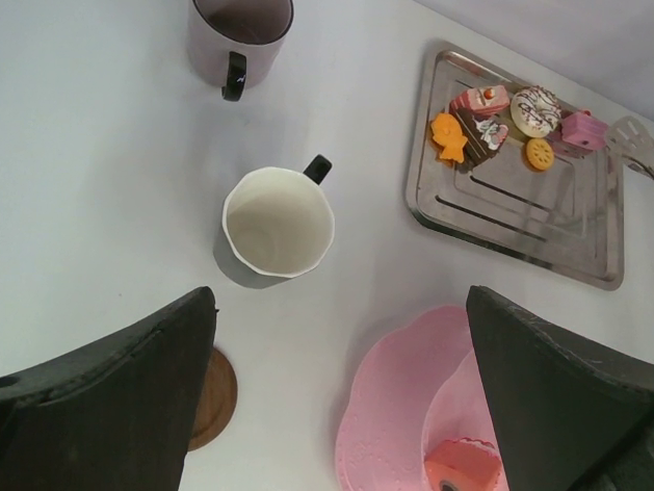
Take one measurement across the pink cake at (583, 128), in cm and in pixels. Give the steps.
True size ≈ 5.0 cm
Edges: (580, 146), (587, 110)
Apparent size = √((587 − 580)² + (146 − 110)²) = 37 px
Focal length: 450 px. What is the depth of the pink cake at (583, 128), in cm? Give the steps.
Depth = focal length × true size / apparent size = 450 × 5.0 / 37 = 60.8 cm
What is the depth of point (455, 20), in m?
0.608
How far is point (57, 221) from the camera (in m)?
0.369
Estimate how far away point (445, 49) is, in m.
0.581
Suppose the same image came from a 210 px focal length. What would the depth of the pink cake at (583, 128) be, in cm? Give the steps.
Depth = focal length × true size / apparent size = 210 × 5.0 / 37 = 28.4 cm
